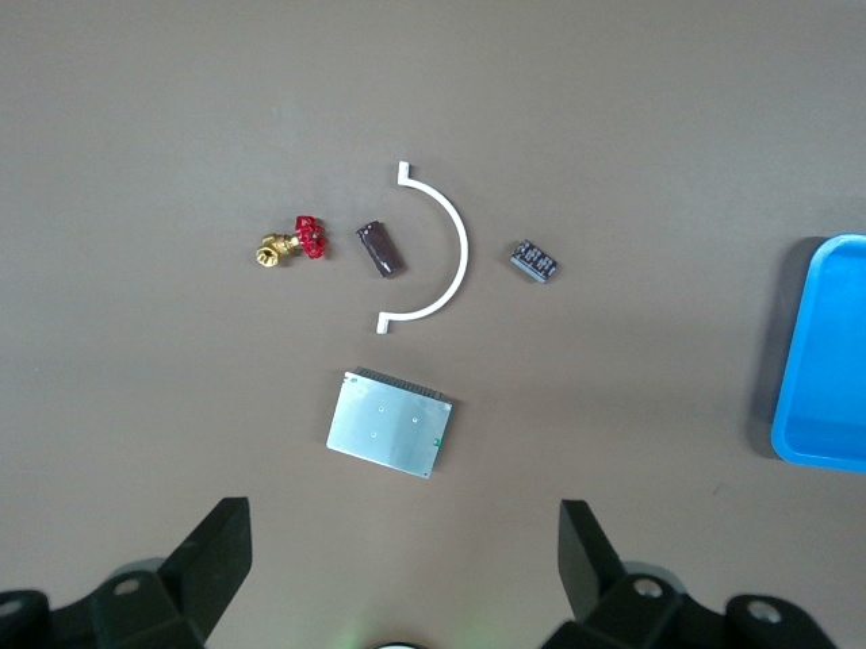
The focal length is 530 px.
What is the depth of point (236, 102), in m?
0.610
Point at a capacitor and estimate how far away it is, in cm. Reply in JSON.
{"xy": [380, 248], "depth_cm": 60.3}
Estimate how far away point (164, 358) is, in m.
0.668
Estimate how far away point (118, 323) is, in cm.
66.5
